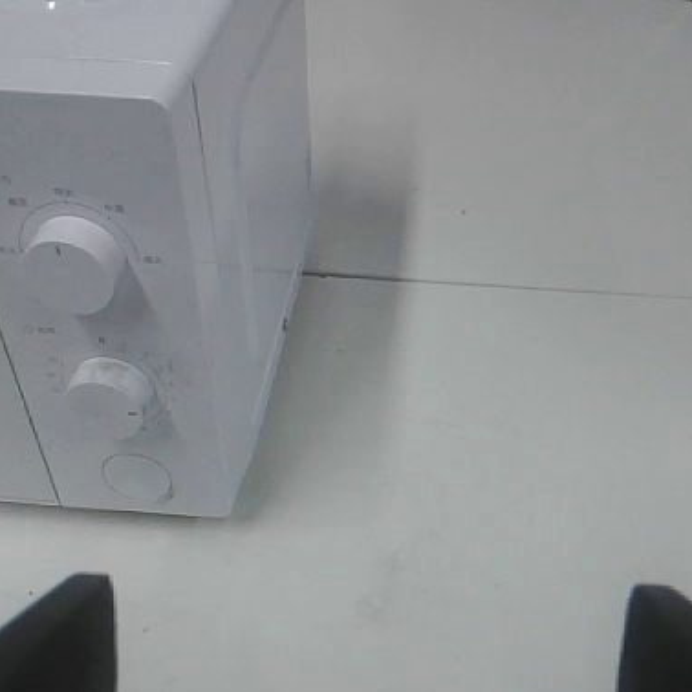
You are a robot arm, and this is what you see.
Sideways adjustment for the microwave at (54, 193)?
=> left by 11.9 cm
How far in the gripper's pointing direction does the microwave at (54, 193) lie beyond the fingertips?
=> about 25.9 cm
